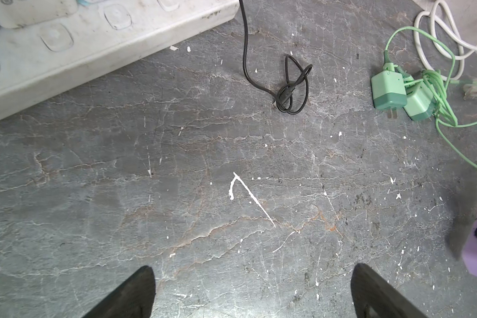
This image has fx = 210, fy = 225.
- If this photo were mirrored left to right, would the green plug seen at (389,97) end up on the right half?
= no
- After a horizontal flip of this photo, the white power strip would be on which side of the gripper: right or left?
= right
- Which way, left or right, should a helper shove the green plug, as seen by the camera, so the gap between it and the gripper grows?
= right
- If the robot turns its camera a little to the right, does the white power strip move toward the middle of the view?
= no
